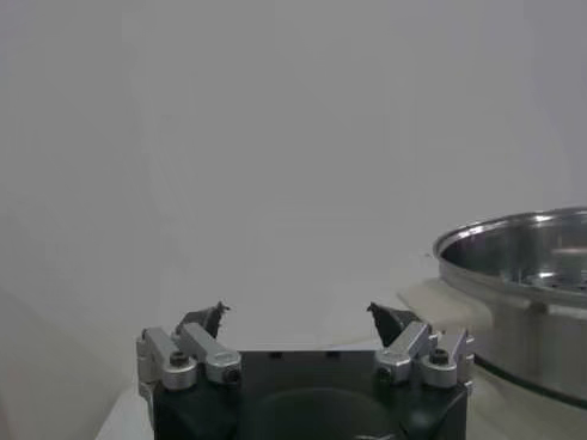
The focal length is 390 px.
Give me the direct distance from the spot at (303,165) to the spot at (518,153). Give it in mm. Leave out the unit.
362

Give me the direct distance from the spot at (423,54) to the spot at (199,55). Give it in mm. Leave out the unit.
343

Give me the direct distance from the spot at (324,274) to the spot at (135,107). Give it in mm. Leave out the unit.
397

How far back from the lens is the spot at (303,165)? Give it in mm. Leave out the unit.
623

